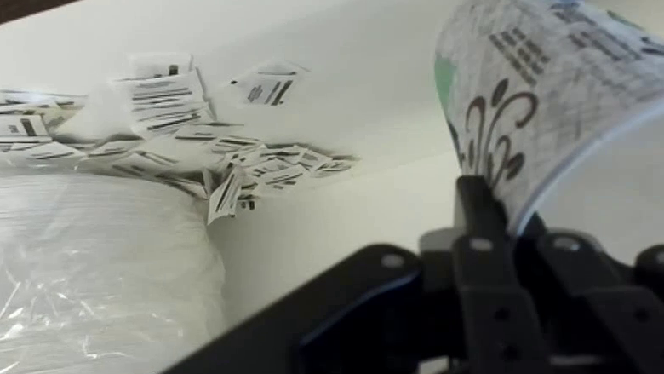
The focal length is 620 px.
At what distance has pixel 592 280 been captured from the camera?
11.2 centimetres

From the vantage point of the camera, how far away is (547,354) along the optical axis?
0.09 m

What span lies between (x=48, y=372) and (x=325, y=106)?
0.618ft

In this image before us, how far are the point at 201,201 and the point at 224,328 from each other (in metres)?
0.08

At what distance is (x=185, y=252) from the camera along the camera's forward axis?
37.6cm

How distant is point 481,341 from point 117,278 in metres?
0.27

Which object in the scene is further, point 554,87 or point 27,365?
point 27,365

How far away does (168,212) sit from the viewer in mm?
379

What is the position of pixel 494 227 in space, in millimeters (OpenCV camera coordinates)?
(36, 9, 136)

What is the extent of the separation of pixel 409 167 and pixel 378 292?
1.261 feet

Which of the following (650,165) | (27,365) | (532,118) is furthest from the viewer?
(27,365)

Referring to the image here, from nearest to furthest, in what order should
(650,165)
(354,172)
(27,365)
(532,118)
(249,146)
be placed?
(532,118), (650,165), (27,365), (249,146), (354,172)

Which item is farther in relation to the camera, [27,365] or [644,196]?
[27,365]

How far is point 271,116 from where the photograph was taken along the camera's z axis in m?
0.35

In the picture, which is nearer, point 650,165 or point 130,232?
point 650,165

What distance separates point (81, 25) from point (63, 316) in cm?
14.4

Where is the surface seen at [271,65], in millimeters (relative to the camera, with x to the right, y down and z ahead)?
(-29, -58, 297)

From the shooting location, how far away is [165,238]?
36.6 centimetres

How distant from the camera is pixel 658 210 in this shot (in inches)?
7.55

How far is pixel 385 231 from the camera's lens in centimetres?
48.4

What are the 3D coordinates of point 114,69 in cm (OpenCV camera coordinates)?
(-9.3, -5.1, 27.3)

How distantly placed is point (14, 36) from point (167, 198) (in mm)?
158

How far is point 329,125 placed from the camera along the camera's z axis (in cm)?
38.3
